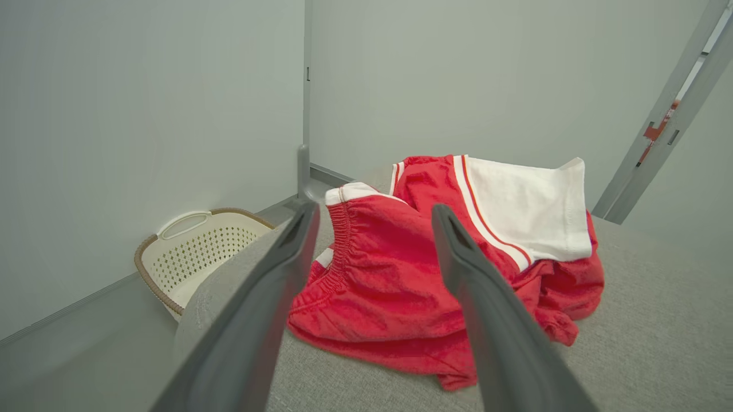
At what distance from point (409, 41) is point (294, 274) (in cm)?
87.2

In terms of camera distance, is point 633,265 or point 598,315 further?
point 633,265

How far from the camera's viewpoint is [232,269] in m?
0.29

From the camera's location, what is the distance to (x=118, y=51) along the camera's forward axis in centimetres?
44.3

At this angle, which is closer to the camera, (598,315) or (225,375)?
(225,375)

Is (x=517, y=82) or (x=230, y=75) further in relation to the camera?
(x=517, y=82)

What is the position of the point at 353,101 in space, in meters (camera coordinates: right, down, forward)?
(-0.040, -0.331, 0.958)

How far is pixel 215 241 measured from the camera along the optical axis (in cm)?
67.8

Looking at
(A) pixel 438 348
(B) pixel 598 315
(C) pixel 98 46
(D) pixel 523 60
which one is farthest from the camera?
(D) pixel 523 60

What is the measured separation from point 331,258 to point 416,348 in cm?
9.5

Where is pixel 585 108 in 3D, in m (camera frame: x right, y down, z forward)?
(0.532, -0.216, 0.655)

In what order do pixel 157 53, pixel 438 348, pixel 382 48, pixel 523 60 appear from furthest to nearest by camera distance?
pixel 382 48
pixel 523 60
pixel 157 53
pixel 438 348

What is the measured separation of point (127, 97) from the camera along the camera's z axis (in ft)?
1.57

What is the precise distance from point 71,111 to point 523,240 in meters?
0.66

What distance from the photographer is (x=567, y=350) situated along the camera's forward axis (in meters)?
0.22

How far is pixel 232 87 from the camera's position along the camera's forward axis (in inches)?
24.59

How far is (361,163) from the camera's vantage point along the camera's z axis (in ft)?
3.43

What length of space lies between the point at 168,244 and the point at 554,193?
70.2 centimetres

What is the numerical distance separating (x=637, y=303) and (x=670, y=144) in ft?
1.91

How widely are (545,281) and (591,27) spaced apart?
0.67 metres

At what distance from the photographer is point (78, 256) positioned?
49.0 centimetres

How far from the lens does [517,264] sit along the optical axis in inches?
8.75

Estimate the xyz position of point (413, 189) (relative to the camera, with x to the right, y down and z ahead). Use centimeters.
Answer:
(5.0, -0.9, 29.2)
